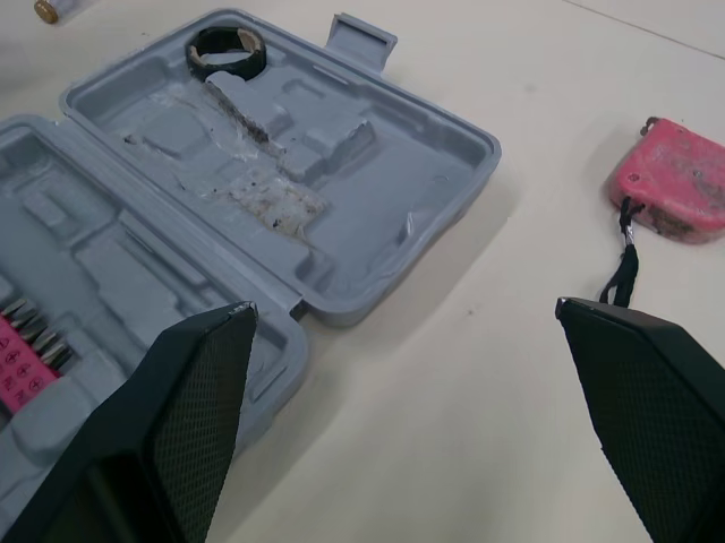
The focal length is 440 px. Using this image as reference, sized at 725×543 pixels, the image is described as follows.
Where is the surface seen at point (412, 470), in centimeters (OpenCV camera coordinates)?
(1.5, 6.6, 14.9)

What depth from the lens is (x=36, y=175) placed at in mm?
213

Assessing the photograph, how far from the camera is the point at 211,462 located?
7.5 cm

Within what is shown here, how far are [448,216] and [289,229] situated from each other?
6.9 cm

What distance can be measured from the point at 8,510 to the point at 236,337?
0.374 ft

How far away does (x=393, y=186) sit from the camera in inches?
8.20

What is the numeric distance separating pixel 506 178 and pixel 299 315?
125mm

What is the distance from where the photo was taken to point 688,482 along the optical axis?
63 millimetres

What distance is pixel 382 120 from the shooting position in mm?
231

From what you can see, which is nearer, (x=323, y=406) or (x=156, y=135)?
(x=323, y=406)

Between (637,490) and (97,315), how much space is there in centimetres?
18.0

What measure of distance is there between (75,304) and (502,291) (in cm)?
17.2

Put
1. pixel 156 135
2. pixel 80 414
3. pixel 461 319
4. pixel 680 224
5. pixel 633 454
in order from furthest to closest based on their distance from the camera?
pixel 156 135 → pixel 680 224 → pixel 461 319 → pixel 80 414 → pixel 633 454

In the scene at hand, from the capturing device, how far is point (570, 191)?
0.219 meters

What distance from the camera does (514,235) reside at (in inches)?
7.92

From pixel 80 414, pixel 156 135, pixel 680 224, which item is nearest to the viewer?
pixel 80 414

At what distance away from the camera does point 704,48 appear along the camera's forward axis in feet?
0.945

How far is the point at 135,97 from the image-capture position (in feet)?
0.805

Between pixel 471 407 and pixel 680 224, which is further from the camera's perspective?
pixel 680 224

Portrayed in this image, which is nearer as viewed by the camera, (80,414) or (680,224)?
(80,414)

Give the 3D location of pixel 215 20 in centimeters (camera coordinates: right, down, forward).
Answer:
(-9.2, -15.3, 26.4)

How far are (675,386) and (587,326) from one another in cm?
2.6

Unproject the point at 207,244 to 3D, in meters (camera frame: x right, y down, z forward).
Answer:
(-0.065, -0.012, 0.180)
